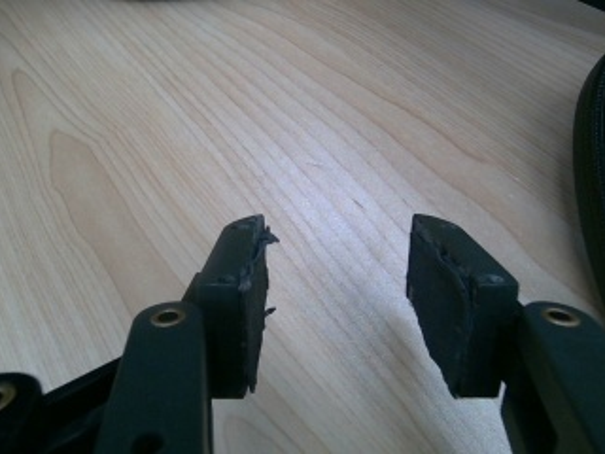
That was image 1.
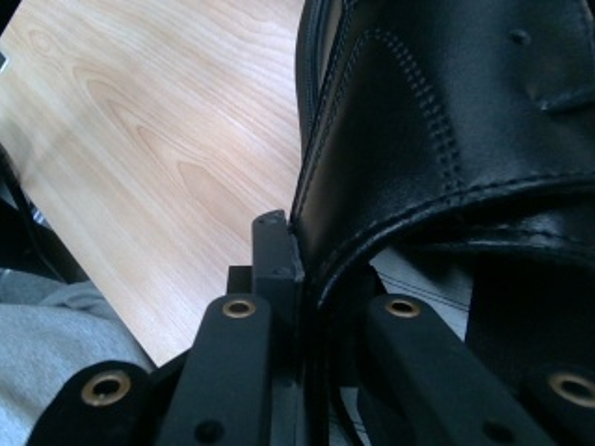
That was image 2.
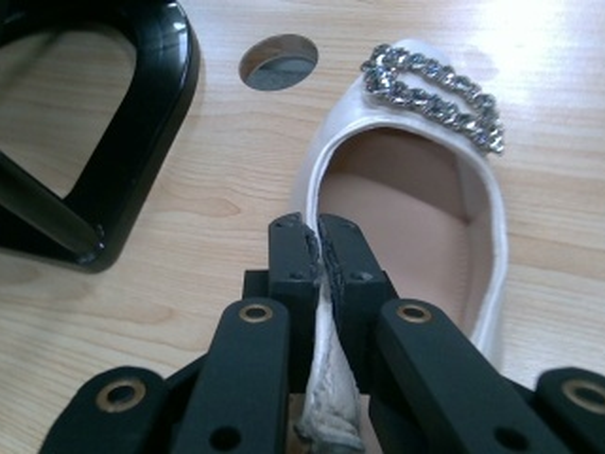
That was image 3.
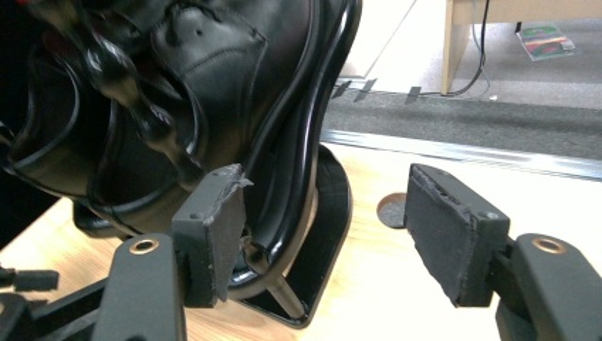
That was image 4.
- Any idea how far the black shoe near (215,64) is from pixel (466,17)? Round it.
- around 136 cm
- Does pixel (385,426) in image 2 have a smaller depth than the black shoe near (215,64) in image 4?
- yes
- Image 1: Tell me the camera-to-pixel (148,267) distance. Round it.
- around 16 cm
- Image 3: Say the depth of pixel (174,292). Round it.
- around 19 cm
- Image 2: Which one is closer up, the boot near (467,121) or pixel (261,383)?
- pixel (261,383)
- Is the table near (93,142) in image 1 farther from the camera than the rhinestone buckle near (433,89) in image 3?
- yes
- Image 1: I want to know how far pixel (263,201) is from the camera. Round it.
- around 16 cm
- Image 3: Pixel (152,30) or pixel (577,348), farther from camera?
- pixel (152,30)
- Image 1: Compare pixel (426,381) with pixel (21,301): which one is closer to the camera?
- pixel (426,381)
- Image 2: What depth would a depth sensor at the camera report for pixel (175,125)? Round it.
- around 33 cm
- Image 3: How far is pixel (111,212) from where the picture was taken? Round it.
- around 20 cm
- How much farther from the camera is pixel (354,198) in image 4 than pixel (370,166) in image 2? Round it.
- 28 cm
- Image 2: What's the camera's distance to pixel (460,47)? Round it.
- around 9 cm
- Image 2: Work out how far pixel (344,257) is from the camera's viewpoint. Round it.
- around 8 cm
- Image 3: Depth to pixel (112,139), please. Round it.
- around 23 cm
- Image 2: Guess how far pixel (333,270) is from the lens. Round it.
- around 8 cm
